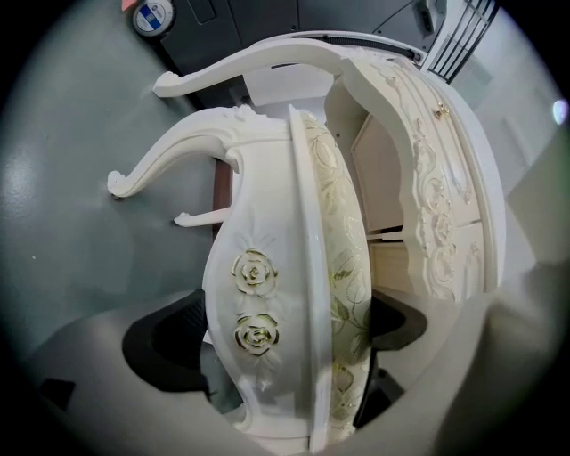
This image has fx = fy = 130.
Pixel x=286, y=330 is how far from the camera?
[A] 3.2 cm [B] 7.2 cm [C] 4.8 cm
[B] 7.2 cm
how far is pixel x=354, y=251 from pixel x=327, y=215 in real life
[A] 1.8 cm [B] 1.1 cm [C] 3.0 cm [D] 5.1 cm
[C] 3.0 cm
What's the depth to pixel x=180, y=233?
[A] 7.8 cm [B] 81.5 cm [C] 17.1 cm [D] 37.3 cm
[D] 37.3 cm
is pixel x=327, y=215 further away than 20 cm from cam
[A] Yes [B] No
[B] No
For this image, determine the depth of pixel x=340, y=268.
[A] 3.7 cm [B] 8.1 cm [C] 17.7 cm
[B] 8.1 cm
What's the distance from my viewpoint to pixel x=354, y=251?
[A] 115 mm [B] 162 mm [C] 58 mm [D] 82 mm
[D] 82 mm
